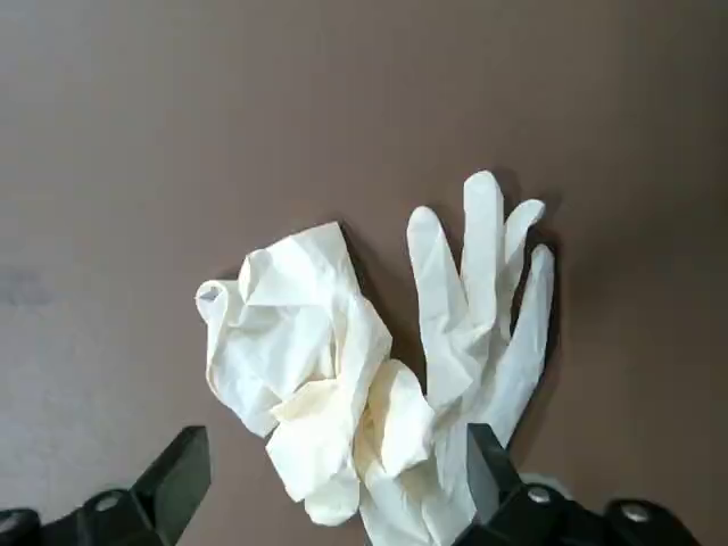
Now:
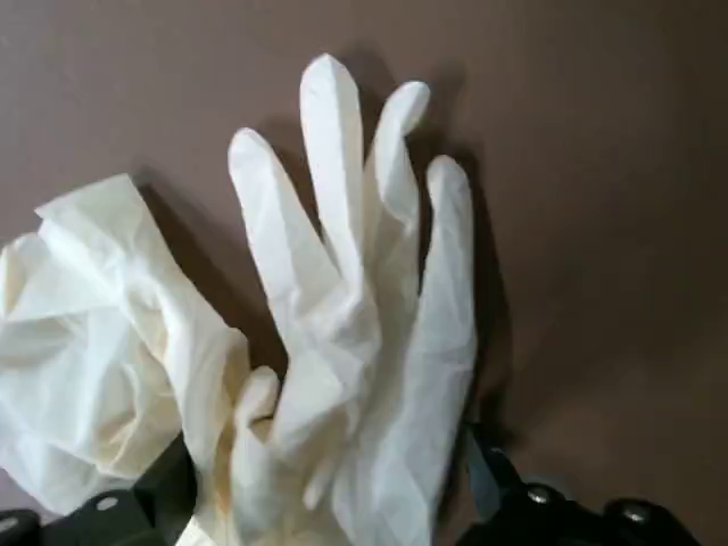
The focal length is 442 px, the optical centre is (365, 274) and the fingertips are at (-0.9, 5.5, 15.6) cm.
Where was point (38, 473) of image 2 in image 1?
[251, 404]
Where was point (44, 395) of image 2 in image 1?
[264, 355]
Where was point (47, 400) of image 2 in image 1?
[267, 359]
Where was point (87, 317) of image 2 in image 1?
[298, 310]
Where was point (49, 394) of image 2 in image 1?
[268, 355]
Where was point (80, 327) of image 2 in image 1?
[288, 315]
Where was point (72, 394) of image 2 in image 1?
[281, 357]
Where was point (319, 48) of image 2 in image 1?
[479, 164]
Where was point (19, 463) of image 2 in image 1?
[237, 395]
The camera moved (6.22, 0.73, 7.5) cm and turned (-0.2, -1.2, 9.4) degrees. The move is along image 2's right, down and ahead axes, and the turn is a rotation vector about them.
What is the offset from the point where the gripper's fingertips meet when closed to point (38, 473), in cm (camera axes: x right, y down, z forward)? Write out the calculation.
Same point in image 1: (251, 404)
Lens distortion: small
Without the rotation = (251, 404) rotated by (0.2, 1.2, -9.4) degrees = (283, 418)
Parallax in x = 283 − 38 = 245 px
Pixels from centre = 283 − 365 = -82 px
Depth = (focal length × move right − pixels from centre × move ahead) ÷ parallax = (442 × 6.22 − (-82) × 7.5) ÷ 245 = (2749.24 − (-615)) ÷ 245 = 3364.24 ÷ 245 = 13.7 cm
Right of the camera ≈ -10.3 cm
Down from the camera ≈ 6.2 cm
Offset = (right, down, depth) − fingertips = (-10.3, 6.2, 13.7) − (-0.9, 5.5, 15.6) = (-9.4, 0.7, -1.9) cm
Between the fingers? no
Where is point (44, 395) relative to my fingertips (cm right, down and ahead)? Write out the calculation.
Same point in image 1: (264, 355)
Lens distortion: small
Without the rotation = (264, 355) rotated by (0.2, 1.2, -9.4) degrees = (288, 368)
Parallax in x = 288 − 44 = 244 px
Pixels from centre = 288 − 365 = -77 px
Depth = (focal length × move right − pixels from centre × move ahead) ÷ parallax = (442 × 6.22 − (-77) × 7.5) ÷ 244 = (2749.24 − (-577.5)) ÷ 244 = 3326.74 ÷ 244 = 13.6 cm
Right of the camera = (x − centre x) × depth ÷ focal length = (44 − 365) × 13.6 ÷ 442 = -9.9 cm
Down from the camera = (y − centre y) × depth ÷ focal length = (395 − 274) × 13.6 ÷ 442 = 3.7 cm
Offset = (right, down, depth) − fingertips = (-9.9, 3.7, 13.6) − (-0.9, 5.5, 15.6) = (-9.0, -1.8, -2.0) cm
Between the fingers? no
